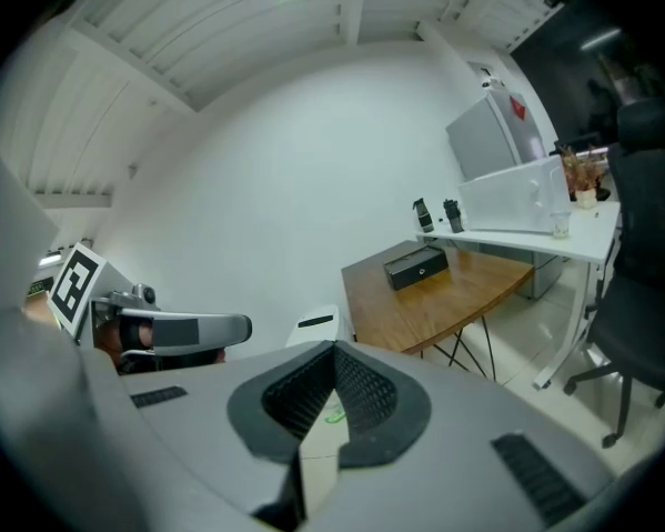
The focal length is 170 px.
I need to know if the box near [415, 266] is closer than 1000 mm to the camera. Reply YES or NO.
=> YES
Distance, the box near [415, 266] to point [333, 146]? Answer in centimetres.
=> 108.7 cm
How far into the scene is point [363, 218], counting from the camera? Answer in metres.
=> 1.225 m
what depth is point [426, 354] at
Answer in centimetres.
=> 101.6 cm
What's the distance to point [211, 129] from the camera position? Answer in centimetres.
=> 104.6 cm
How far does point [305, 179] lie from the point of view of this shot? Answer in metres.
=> 1.163 m
